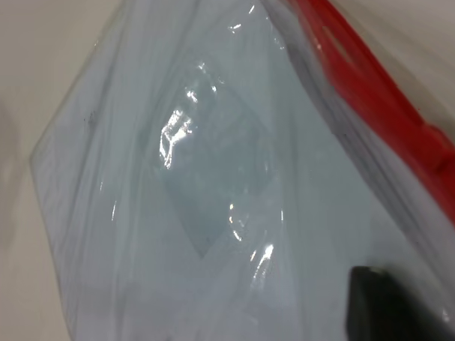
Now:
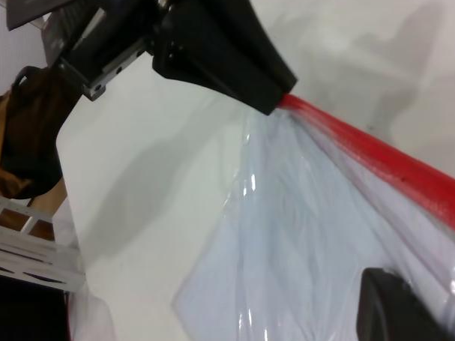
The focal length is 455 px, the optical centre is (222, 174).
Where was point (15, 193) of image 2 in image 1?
out of view
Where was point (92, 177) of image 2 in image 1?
out of view
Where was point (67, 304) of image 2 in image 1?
out of view
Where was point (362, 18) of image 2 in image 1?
out of view
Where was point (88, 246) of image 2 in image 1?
out of view
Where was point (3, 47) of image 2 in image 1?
out of view
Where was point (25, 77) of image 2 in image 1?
out of view
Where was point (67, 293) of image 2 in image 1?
out of view
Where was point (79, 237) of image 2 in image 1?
out of view
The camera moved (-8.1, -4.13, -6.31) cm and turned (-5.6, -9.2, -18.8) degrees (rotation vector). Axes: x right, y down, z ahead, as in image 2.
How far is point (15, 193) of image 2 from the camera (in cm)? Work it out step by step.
In image 1: out of view, so can't triangulate
Depth: about 125.2 cm
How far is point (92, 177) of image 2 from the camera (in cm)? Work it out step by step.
In image 1: out of view, so can't triangulate
Depth: about 64.4 cm
